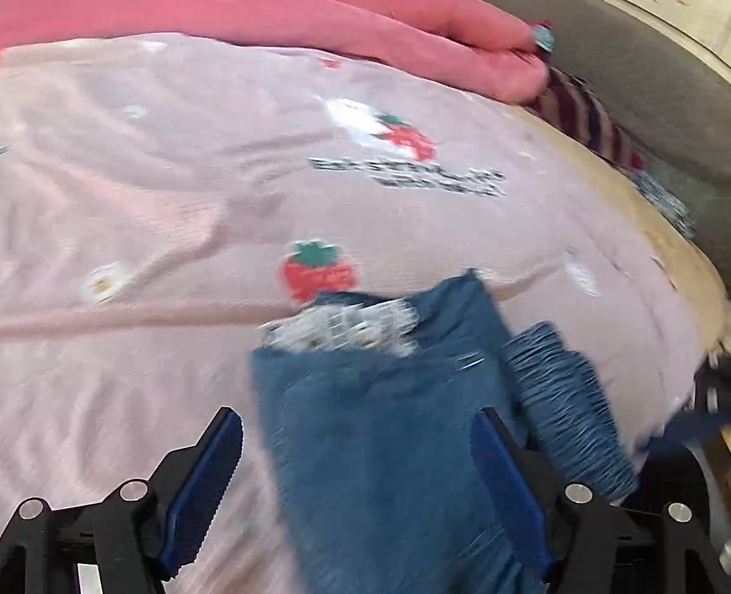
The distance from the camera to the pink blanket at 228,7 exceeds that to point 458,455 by 34cm.
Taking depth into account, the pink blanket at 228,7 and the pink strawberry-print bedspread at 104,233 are 53cm apart.
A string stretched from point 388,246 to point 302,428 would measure 19cm.
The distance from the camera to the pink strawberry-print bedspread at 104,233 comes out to 22cm.
